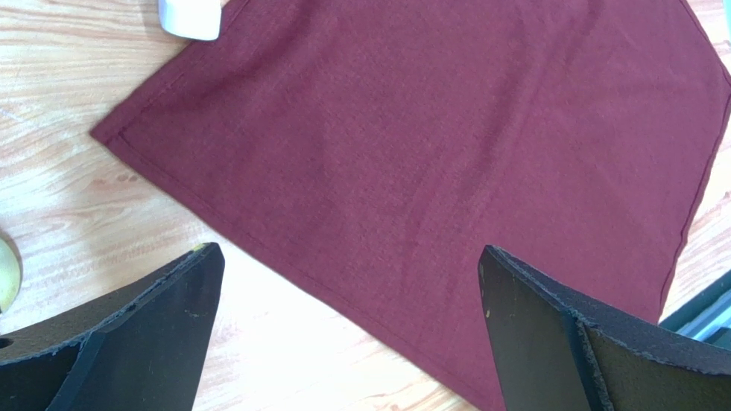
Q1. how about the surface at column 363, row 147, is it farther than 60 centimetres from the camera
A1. No

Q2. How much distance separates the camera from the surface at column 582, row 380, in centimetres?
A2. 8.4 centimetres

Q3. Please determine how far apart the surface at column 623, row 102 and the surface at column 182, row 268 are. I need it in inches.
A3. 18.8 inches

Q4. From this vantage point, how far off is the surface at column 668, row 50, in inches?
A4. 20.5 inches

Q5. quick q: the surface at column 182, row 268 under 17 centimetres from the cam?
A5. Yes

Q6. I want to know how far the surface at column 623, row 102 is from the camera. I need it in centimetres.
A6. 47.4 centimetres

